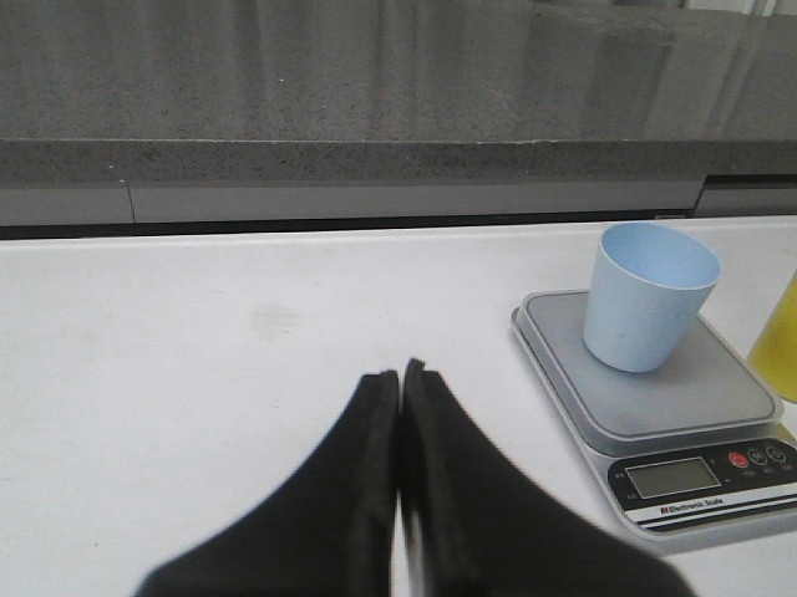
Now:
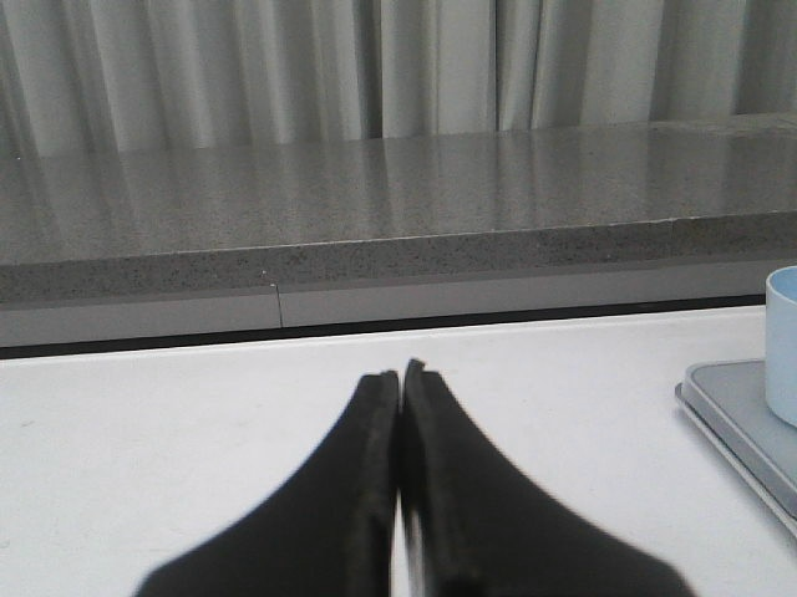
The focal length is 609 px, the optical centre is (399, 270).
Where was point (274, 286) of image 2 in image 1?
[123, 182]
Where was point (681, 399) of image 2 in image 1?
[515, 325]
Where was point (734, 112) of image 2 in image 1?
[613, 3]
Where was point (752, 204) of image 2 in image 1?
[607, 129]
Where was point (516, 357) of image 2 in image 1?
[376, 269]
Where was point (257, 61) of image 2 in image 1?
out of view
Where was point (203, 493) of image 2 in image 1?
[50, 415]
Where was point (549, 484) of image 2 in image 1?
hidden
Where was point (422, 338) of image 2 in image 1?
[287, 243]
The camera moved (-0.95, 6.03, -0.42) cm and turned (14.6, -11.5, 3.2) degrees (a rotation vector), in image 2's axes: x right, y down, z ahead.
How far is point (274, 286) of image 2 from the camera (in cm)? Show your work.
Match in image 1: (123, 182)
Lens distortion: small
Without the rotation = (123, 182) rotated by (-14.6, 11.5, -3.2) degrees = (261, 350)
Shift in y = 350 - 286 = 64 px
Pixels from centre = 350 - 270 = 80 px
Depth = (focal length · move down - pixels from centre · move ahead) / shift = (609 · 6.03 - 80 · (-0.42)) / 64 = (3672.27 - (-33.6)) / 64 = 3705.87 / 64 = 57.9 cm
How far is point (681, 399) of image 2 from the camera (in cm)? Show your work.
Match in image 1: (515, 325)
Lens distortion: small
Without the rotation = (515, 325) rotated by (-14.6, 11.5, -3.2) degrees = (668, 487)
Shift in y = 487 - 399 = 88 px
Pixels from centre = 487 - 270 = 217 px
Depth = (focal length · move down - pixels from centre · move ahead) / shift = (609 · 6.03 - 217 · (-0.42)) / 88 = (3672.27 - (-91.14)) / 88 = 3763.41 / 88 = 42.8 cm
